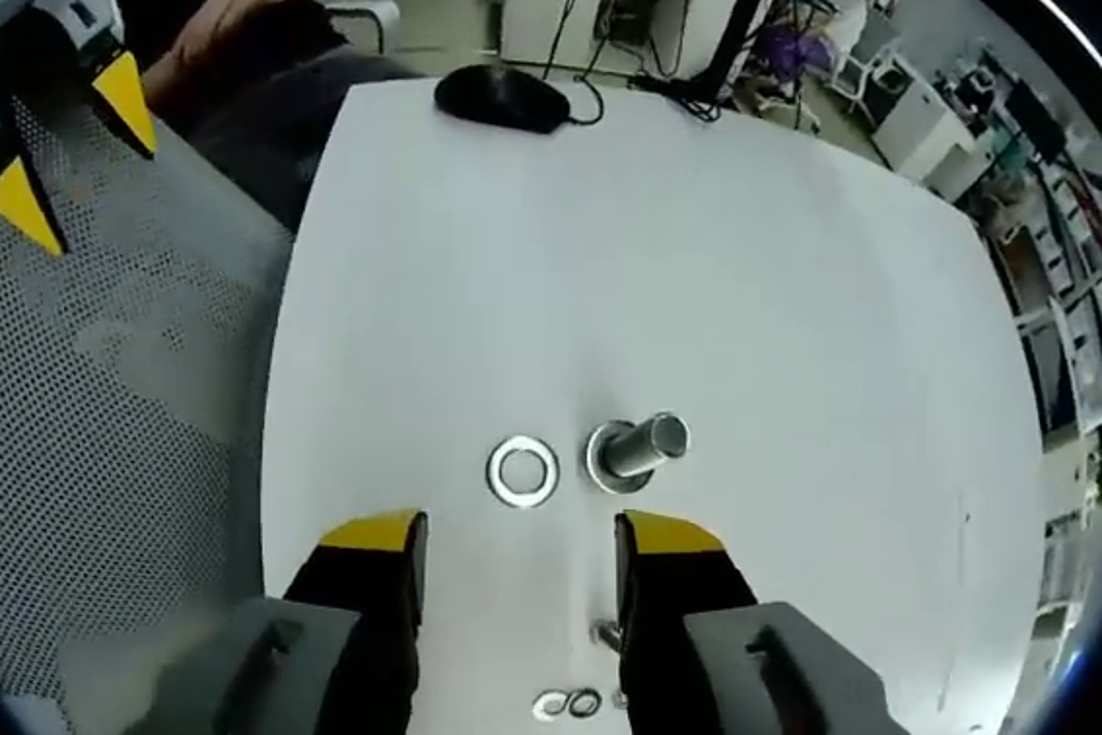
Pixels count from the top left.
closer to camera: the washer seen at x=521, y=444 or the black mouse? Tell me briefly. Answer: The washer, it seems.
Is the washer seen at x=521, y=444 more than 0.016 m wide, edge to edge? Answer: yes
